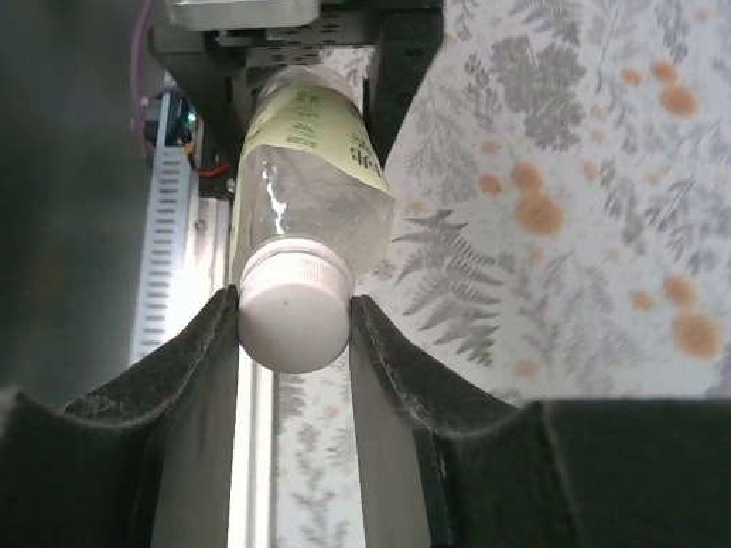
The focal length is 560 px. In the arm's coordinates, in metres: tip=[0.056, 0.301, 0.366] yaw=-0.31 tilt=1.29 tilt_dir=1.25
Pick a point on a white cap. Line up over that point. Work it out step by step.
White cap: pixel (293, 305)
Going straight down, the gripper lands at: (297, 303)
Error right in the image ≈ -0.001 m
Error up in the image ≈ -0.004 m
Image right, in the arm's axes = (cos(yaw), sin(yaw)) = (cos(-0.31), sin(-0.31)) = (0.952, -0.305)
Image up, in the arm's axes = (-sin(yaw), cos(yaw)) = (0.305, 0.952)
Move = error right × image right + error up × image up = -0.001 × (0.952, -0.305) + (-0.004) × (0.305, 0.952) = (-0.002, -0.004) m
Target = tip + move = (0.056, 0.301) + (-0.002, -0.004) = (0.054, 0.297) m
Distance to move = √((-0.002)² + (-0.004)²) = 0.004 m
Lined up before the move (within 0.02 m)? 0.004 < 0.02, so yes
